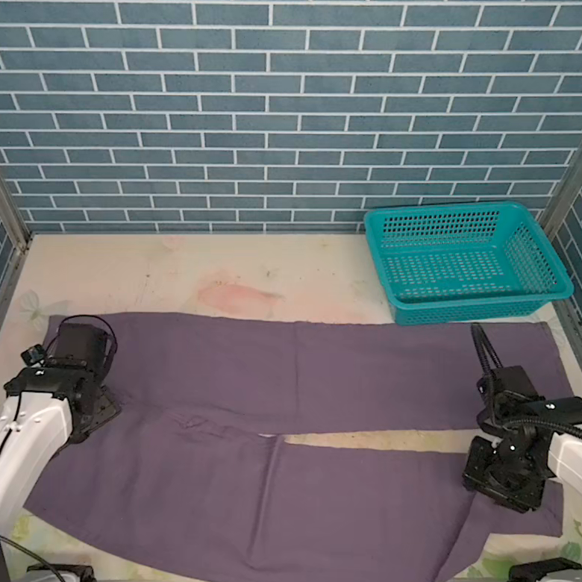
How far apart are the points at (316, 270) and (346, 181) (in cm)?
19.8
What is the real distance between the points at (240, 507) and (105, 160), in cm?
71.4
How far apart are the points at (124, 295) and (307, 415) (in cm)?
45.5
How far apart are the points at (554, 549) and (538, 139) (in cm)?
73.7
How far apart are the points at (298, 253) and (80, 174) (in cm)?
49.0
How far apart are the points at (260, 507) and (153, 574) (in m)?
0.179
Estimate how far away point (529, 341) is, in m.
1.076
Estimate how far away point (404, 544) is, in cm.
81.4
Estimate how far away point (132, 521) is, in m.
0.842
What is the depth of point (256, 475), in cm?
87.4
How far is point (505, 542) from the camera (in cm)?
82.9
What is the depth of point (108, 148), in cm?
109.5
